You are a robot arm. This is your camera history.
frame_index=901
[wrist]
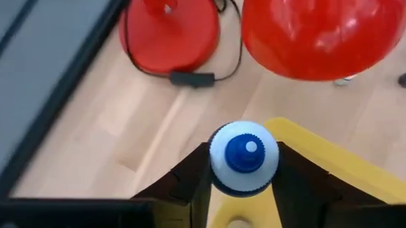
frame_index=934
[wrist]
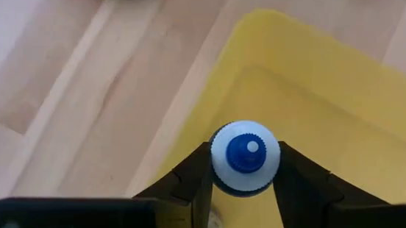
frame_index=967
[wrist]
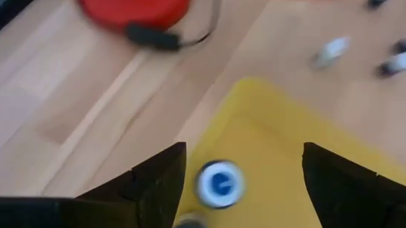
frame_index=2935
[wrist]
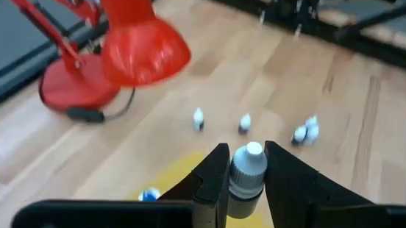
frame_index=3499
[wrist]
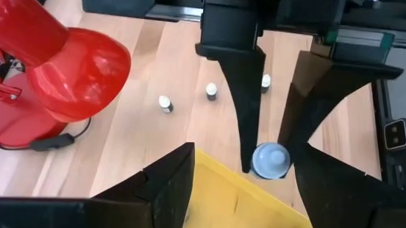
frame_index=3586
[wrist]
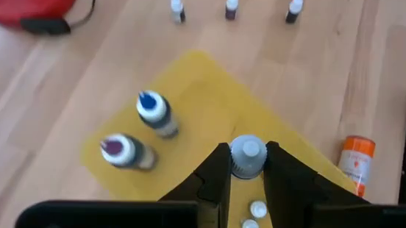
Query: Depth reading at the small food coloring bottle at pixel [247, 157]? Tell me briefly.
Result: It's roughly 9.1 cm from the lens.
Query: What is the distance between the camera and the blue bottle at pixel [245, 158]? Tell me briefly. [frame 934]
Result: Approximately 8.4 cm.
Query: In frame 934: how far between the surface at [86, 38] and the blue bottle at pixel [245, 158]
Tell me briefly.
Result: They're about 18.1 cm apart.
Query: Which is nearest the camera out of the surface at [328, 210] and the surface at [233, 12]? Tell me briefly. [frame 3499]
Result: The surface at [328, 210] is nearer the lens.
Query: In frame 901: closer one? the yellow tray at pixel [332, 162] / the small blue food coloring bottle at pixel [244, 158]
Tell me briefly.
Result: The small blue food coloring bottle is closer.
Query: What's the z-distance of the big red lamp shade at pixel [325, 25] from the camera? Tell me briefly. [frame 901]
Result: I'd say 14.3 cm.
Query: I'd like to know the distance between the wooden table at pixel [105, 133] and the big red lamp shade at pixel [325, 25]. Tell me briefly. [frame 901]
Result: Looks like 30.8 cm.
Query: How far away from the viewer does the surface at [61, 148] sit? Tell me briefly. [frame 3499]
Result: The surface at [61, 148] sits about 42.9 cm away.
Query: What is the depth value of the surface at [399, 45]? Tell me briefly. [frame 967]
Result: Close to 28.6 cm.
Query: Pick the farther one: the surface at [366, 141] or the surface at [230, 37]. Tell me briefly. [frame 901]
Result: It would be the surface at [230, 37].
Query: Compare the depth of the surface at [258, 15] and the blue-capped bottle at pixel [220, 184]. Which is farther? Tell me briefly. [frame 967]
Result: That's the surface at [258, 15].
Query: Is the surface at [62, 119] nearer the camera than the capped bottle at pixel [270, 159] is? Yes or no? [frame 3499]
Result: no
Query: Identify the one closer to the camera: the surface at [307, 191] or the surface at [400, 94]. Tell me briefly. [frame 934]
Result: Going with the surface at [307, 191].
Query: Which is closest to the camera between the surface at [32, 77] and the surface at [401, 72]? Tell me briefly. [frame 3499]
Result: The surface at [401, 72] is closer.
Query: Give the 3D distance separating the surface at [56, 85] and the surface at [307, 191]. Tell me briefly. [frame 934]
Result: Roughly 20.4 cm.
